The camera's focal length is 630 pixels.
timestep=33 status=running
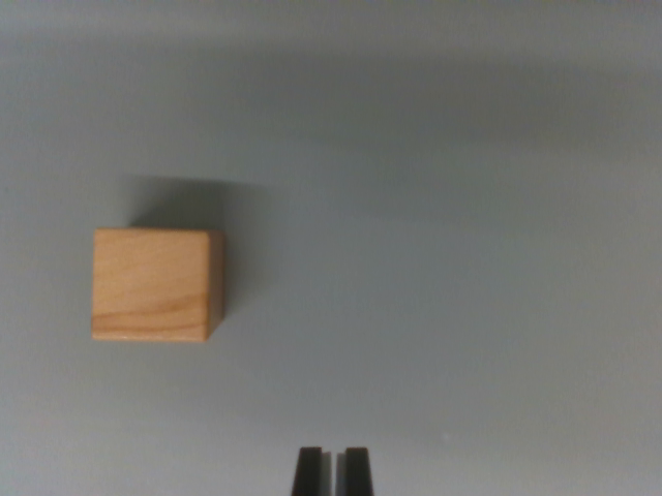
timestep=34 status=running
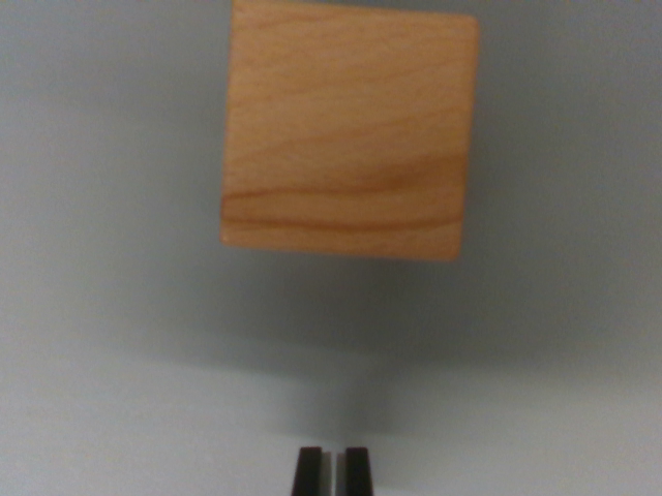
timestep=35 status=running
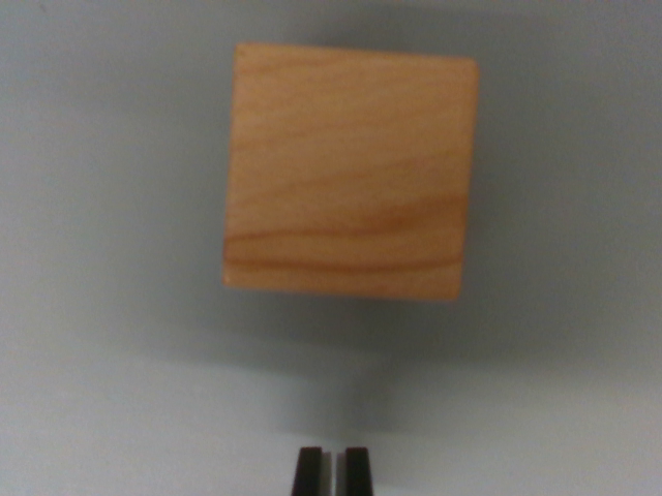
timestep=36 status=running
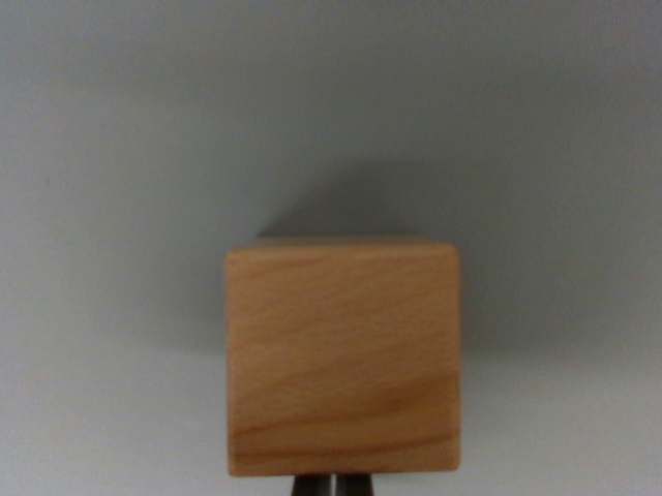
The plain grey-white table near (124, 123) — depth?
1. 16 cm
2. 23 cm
1.
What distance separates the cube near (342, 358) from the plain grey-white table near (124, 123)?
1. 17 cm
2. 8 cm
2.
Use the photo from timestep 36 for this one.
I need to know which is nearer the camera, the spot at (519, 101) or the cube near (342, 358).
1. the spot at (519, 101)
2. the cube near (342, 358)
2.
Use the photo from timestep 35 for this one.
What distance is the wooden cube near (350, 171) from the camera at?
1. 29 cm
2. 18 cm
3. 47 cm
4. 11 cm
4.
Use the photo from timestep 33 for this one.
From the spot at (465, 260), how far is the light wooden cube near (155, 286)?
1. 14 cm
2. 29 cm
1.
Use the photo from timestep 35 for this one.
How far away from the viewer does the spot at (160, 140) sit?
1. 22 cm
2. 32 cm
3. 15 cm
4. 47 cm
3.
